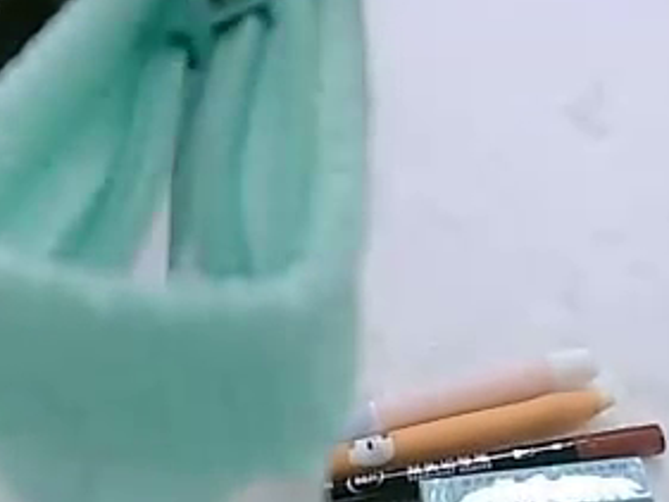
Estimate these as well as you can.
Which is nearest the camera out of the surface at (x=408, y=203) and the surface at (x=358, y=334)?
surface at (x=358, y=334)
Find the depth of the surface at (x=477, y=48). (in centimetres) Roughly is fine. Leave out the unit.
50
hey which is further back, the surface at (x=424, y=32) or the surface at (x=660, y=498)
surface at (x=424, y=32)
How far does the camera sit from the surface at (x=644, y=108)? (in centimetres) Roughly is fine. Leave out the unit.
45
